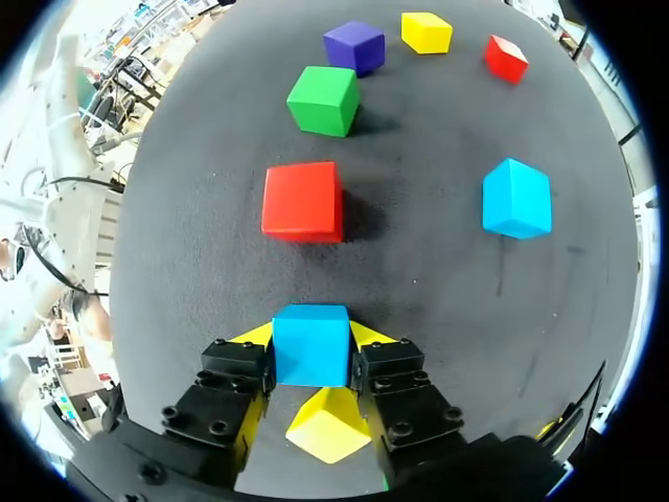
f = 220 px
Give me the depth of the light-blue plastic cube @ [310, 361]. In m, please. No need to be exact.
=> Around 0.08 m.
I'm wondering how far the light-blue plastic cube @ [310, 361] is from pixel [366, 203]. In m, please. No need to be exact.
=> Around 0.08 m.
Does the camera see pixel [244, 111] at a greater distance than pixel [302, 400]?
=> Yes.
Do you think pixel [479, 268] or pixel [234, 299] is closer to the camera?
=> Pixel [479, 268].
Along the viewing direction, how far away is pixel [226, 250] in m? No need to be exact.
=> Around 0.13 m.
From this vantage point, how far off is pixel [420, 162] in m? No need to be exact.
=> Around 0.11 m.
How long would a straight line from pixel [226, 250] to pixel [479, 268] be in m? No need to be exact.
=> Around 0.14 m.
